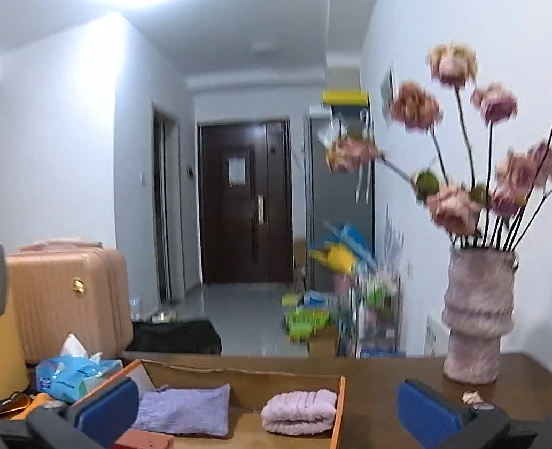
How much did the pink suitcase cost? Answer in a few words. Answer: Can't tell from the photo
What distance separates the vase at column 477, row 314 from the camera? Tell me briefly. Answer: The vase at column 477, row 314 sits about 60 centimetres away.
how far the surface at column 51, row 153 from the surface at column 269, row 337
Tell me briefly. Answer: It's about 236 centimetres.
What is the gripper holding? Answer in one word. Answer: Nothing
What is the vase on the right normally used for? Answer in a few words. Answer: Holding and displaying flowers
